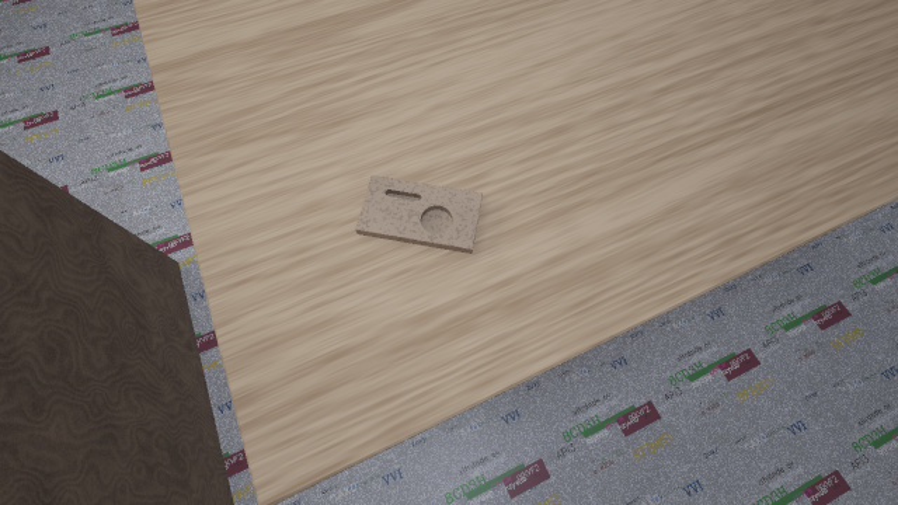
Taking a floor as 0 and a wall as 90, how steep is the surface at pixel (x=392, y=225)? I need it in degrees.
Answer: 0
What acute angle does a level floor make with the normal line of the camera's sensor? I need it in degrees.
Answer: 67
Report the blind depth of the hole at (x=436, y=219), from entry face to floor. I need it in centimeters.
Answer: 0.7
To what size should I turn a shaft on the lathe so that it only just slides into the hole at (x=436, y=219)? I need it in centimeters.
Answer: 2.7
